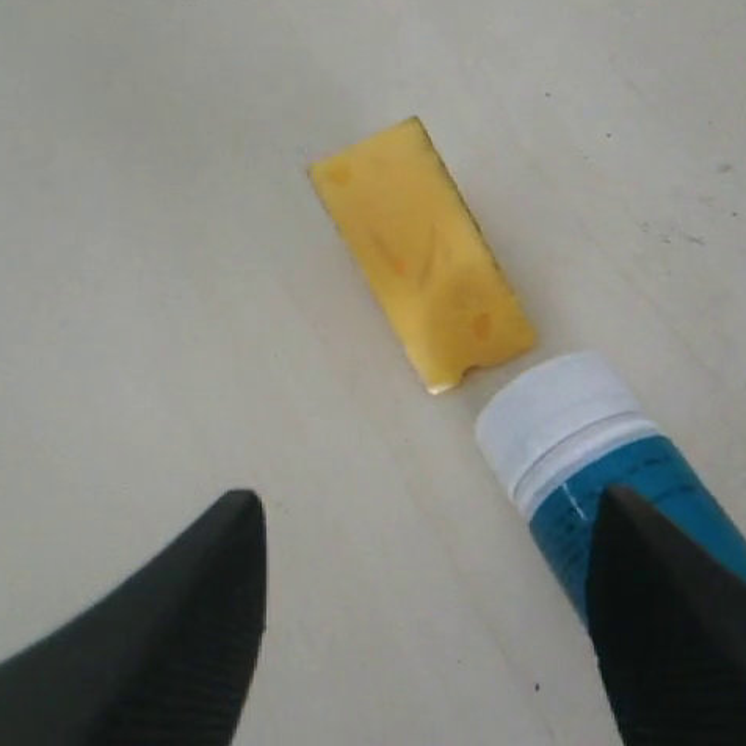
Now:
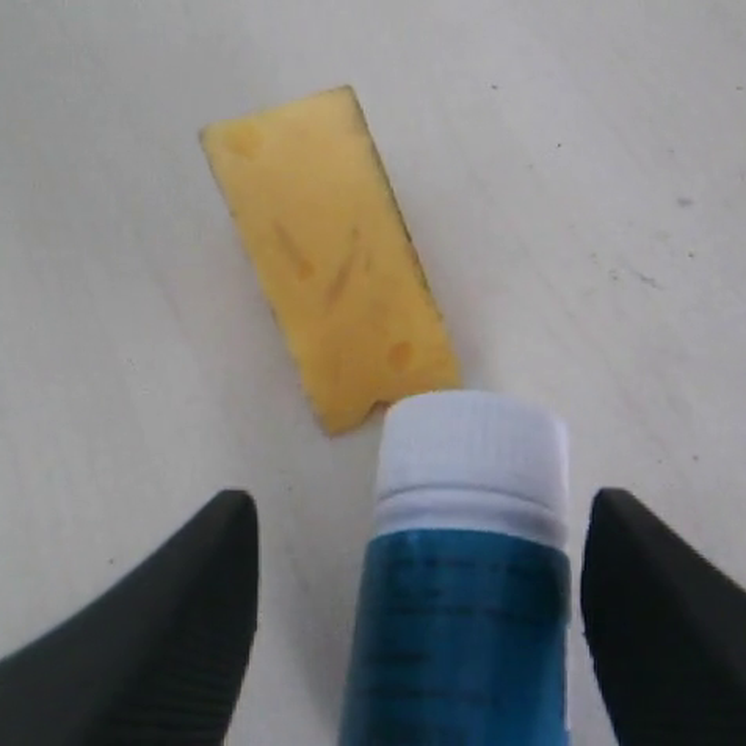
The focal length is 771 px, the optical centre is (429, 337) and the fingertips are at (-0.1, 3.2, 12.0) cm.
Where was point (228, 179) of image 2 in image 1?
[331, 204]
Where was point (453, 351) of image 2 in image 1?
[527, 318]
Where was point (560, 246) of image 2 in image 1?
[614, 220]
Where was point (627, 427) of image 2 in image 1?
[686, 365]
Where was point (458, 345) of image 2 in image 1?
[531, 312]
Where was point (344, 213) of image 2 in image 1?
[422, 217]
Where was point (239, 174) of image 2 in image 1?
[338, 199]
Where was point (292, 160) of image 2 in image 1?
[377, 181]
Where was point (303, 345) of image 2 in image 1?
[404, 327]
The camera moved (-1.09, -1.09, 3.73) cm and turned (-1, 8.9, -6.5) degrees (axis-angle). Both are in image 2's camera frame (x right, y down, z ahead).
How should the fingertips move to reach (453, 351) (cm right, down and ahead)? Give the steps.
Same point in image 1: (527, 318)
Lens distortion: small
Without the rotation = (527, 318) rotated by (1, -8.9, 6.5) degrees = (409, 309)
Parallax in x = 409 − 453 = -44 px
Pixels from centre = 409 − 429 = -20 px
Depth = (focal length × move right − pixels from centre × move ahead) ÷ parallax = (771 × (-1.09) − (-20) × 3.73) ÷ (-44) = (-840.39 − (-74.6)) ÷ (-44) = -765.79 ÷ (-44) = 17.4 cm
Right of the camera = (x − centre x) × depth ÷ focal length = (453 − 429) × 17.4 ÷ 771 = 0.5 cm
Down from the camera = (y − centre y) × depth ÷ focal length = (351 − 337) × 17.4 ÷ 771 = 0.3 cm
Offset = (right, down, depth) − fingertips = (0.5, 0.3, 17.4) − (-0.1, 3.2, 12.0) = (0.6, -2.9, 5.4) cm
Between the fingers? no
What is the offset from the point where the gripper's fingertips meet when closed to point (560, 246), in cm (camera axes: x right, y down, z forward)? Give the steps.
Same point in image 1: (614, 220)
Lens distortion: small
Without the rotation = (614, 220) rotated by (1, -8.9, 6.5) degrees = (504, 224)
Parallax in x = 504 − 560 = -56 px
Pixels from centre = 504 − 429 = 75 px
Depth = (focal length × move right − pixels from centre × move ahead) ÷ parallax = (771 × (-1.09) − 75 × 3.73) ÷ (-56) = (-840.39 − 279.75) ÷ (-56) = -1120.14 ÷ (-56) = 20.0 cm
Right of the camera = (x − centre x) × depth ÷ focal length = (560 − 429) × 20.0 ÷ 771 = 3.4 cm
Down from the camera = (y − centre y) × depth ÷ focal length = (246 − 337) × 20.0 ÷ 771 = -2.4 cm
Offset = (right, down, depth) − fingertips = (3.4, -2.4, 20.0) − (-0.1, 3.2, 12.0) = (3.5, -5.6, 8.0) cm
Between the fingers? no
